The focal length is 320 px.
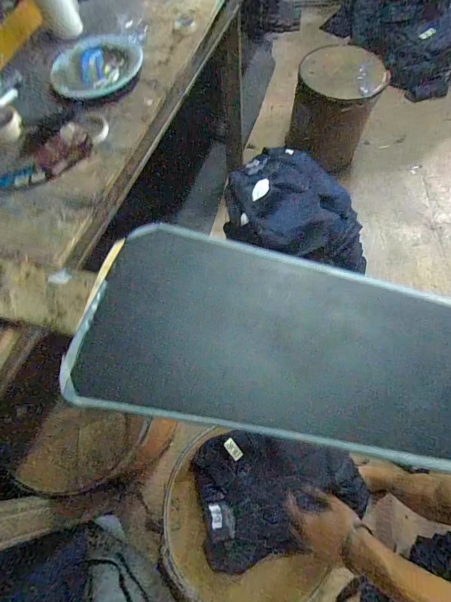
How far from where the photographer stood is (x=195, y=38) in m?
0.781

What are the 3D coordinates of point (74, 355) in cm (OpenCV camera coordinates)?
(-18.6, 6.7, 39.2)

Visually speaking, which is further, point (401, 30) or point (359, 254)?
point (401, 30)

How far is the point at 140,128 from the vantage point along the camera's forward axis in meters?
0.635

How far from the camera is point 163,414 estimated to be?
1.153ft

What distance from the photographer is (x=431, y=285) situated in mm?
1340

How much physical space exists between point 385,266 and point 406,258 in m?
0.097

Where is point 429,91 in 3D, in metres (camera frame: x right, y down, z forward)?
(1.186, -1.219, 1.853)

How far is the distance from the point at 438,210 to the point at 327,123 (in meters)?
0.668

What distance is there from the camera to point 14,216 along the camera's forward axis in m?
0.540

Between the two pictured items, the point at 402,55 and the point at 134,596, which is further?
the point at 402,55

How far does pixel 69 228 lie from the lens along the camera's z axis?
526 mm

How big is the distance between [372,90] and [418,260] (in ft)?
2.374

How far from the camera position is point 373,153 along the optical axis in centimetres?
160.8

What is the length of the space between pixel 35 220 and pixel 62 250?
0.290ft

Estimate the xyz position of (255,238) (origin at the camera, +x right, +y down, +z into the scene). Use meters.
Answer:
(0.094, -0.194, 0.981)

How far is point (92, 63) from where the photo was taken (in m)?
0.680

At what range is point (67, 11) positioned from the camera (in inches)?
29.38

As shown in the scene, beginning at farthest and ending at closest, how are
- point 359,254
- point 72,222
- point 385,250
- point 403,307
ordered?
point 385,250
point 359,254
point 72,222
point 403,307

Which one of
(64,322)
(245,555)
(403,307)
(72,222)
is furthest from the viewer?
(245,555)

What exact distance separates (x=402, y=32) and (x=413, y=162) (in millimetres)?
626

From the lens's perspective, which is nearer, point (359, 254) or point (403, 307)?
point (403, 307)

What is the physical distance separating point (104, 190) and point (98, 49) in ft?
1.234
